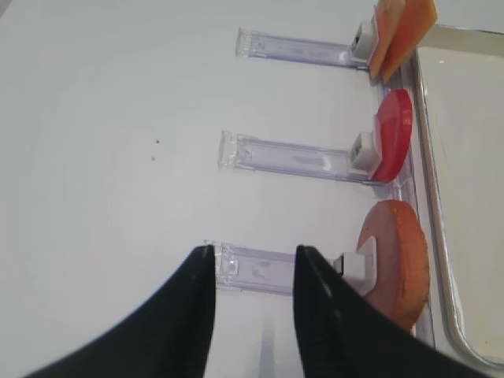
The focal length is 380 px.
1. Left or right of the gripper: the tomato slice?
right
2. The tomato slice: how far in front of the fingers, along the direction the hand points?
21.1cm
